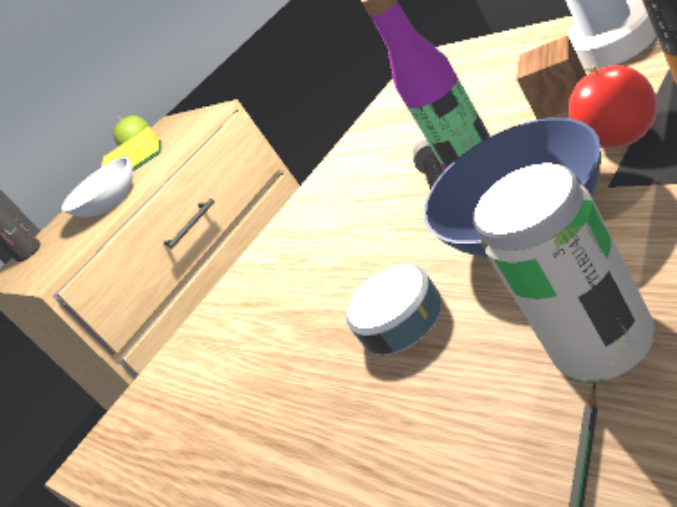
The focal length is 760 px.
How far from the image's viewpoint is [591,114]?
679 mm

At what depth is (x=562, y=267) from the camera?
1.540 feet

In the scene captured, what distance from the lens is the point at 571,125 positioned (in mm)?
688

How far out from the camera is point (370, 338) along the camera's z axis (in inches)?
26.29

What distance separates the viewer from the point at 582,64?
852 millimetres

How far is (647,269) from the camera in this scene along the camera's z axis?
22.95 inches

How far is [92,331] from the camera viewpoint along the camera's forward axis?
4.253 feet

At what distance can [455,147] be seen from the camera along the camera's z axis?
2.513 feet

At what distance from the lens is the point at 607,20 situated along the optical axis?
2.681 feet
